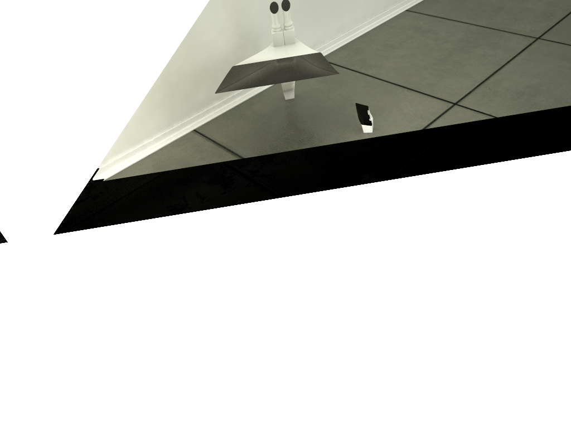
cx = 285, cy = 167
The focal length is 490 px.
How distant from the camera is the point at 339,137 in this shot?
4.97 ft

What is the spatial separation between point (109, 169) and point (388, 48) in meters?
1.15

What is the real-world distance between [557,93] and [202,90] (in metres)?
1.14

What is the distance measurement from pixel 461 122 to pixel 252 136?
0.65m

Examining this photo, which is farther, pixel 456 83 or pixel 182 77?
pixel 456 83

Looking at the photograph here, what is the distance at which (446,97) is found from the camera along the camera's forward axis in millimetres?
1623

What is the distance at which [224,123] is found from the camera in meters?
1.66

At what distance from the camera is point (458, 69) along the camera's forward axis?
1.76m

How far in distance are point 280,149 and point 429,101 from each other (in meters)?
0.53

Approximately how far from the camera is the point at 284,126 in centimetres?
160

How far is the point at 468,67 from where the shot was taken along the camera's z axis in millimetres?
1762

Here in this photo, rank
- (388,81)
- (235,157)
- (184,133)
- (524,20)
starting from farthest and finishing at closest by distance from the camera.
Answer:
1. (524,20)
2. (388,81)
3. (184,133)
4. (235,157)

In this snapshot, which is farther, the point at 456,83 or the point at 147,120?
the point at 456,83

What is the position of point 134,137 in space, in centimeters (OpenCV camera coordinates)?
(-47, -9, 154)

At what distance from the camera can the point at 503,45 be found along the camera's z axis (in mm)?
1860

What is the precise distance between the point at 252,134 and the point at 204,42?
333 millimetres

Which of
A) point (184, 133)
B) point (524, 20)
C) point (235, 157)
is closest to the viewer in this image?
point (235, 157)

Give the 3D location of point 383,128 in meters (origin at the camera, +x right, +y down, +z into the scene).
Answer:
(0.31, -0.12, 1.53)

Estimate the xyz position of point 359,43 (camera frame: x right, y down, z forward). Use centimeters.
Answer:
(31, -51, 203)

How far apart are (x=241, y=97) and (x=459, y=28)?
3.16ft

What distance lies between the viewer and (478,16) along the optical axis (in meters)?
2.10

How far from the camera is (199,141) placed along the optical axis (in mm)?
1589

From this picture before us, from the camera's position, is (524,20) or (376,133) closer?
(376,133)
